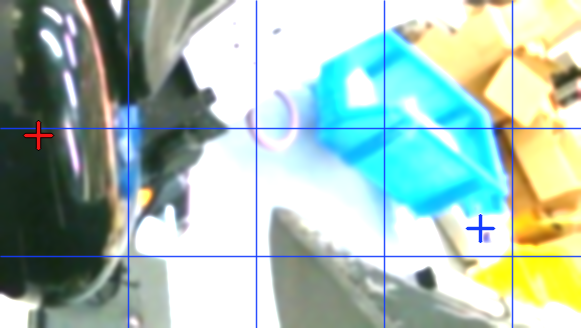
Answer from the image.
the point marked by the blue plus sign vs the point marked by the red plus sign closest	point marked by the red plus sign
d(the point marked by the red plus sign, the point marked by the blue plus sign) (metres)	3.013
